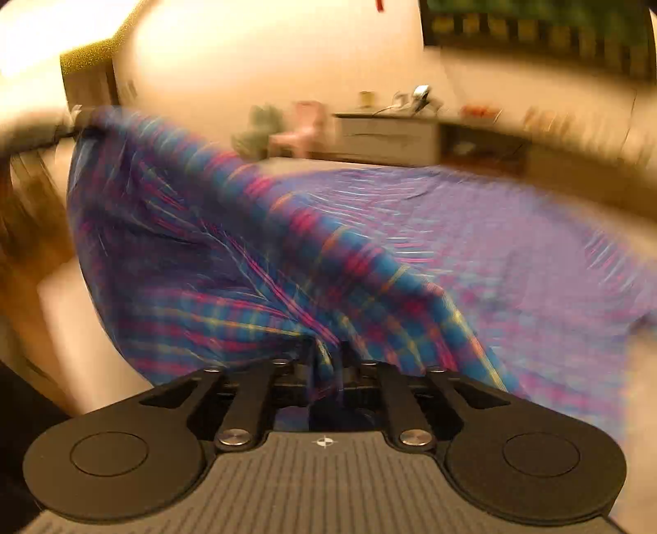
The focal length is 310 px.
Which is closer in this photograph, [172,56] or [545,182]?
[545,182]

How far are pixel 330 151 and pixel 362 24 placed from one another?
1013 mm

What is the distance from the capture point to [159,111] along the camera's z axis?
318.9 cm

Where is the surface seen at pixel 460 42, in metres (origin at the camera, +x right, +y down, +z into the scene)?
(0.704, -1.259, 1.173)

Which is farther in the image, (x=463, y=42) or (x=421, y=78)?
(x=421, y=78)

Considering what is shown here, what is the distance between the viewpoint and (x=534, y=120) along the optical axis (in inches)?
49.14

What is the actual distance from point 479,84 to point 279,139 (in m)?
1.45

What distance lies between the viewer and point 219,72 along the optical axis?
2.30 m

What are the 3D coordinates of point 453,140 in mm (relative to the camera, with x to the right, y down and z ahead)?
(687, -762, 1479)

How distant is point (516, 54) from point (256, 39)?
6.390 feet

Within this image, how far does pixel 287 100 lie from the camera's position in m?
2.14

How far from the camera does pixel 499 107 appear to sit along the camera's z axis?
1.33 metres

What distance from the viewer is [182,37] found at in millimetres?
2222

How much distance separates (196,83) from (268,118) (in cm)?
113.5

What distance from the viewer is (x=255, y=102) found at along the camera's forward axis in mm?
2314

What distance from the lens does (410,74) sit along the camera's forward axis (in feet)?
5.01

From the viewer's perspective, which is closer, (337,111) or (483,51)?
(483,51)

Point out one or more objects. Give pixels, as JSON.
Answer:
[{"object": "shirt", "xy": [472, 230]}]
